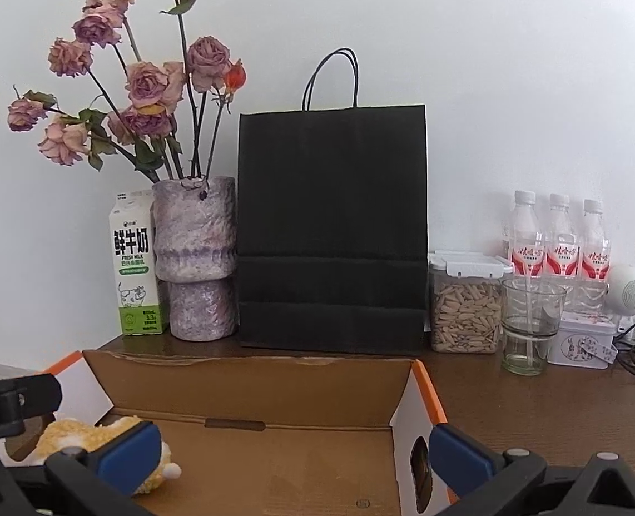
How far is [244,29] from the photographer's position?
24.24 inches

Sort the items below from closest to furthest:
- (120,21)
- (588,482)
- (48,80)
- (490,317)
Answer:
(588,482) → (120,21) → (490,317) → (48,80)

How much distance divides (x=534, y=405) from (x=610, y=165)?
435mm

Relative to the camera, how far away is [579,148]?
21.79 inches

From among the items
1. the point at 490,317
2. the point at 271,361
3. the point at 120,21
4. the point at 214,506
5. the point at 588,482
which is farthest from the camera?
the point at 490,317

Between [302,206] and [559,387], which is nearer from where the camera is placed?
[559,387]

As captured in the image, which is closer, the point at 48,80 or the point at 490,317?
the point at 490,317

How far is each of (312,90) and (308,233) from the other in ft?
0.757

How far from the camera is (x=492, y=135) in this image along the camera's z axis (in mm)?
580

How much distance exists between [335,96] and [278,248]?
25.4 centimetres

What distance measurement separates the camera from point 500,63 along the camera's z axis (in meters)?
0.558

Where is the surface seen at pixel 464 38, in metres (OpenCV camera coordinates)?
(0.231, -0.356, 0.562)

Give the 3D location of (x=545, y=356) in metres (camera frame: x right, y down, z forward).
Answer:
(0.291, 0.113, 0.457)

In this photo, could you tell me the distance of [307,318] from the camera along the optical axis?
0.553m

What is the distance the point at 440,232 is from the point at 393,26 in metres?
0.337

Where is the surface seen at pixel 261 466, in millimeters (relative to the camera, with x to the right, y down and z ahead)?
(-44, 164, 297)

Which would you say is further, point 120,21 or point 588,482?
point 120,21

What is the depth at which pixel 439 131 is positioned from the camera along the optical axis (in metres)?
0.594

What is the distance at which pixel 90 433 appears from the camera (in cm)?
23.8

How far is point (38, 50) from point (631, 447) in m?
1.193

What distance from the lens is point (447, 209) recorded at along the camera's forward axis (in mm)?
609

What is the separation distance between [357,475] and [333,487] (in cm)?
2.3

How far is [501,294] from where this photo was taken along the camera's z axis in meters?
0.506
